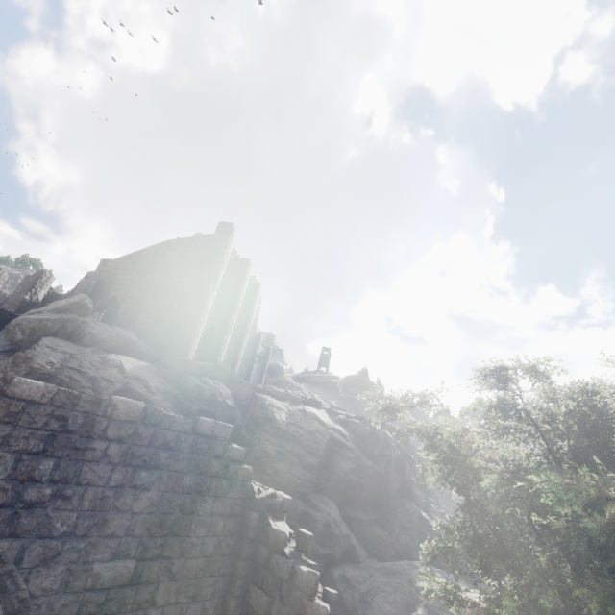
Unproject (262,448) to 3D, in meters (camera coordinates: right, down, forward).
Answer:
(-2.20, 6.92, 15.11)

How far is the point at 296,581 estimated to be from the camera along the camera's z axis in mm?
6848

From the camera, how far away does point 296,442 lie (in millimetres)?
16250

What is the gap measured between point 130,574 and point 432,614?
539 inches

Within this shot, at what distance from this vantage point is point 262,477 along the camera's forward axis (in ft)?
48.3

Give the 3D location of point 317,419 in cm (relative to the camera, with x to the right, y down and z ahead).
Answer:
(60, 660, 1814)

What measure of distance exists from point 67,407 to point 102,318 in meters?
23.5

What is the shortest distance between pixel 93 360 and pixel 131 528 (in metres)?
10.7

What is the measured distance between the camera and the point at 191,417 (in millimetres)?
14992

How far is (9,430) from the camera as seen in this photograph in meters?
5.37

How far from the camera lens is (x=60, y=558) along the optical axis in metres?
5.53

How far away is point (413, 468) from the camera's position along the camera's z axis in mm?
22000

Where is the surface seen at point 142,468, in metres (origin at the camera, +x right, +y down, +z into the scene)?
(-3.60, 3.51, 6.71)

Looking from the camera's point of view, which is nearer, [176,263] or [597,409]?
[597,409]

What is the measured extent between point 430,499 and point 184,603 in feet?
83.5

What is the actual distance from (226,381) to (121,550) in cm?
1233

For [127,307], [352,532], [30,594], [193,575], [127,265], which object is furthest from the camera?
[127,265]

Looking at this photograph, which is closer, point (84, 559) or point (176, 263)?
point (84, 559)

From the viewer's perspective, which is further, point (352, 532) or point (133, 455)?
point (352, 532)

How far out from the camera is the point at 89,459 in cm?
608

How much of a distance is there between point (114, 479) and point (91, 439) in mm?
980

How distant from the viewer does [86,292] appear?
24.0 m

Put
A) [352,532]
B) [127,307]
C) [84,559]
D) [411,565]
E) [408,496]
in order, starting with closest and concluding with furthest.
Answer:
[84,559], [411,565], [352,532], [408,496], [127,307]
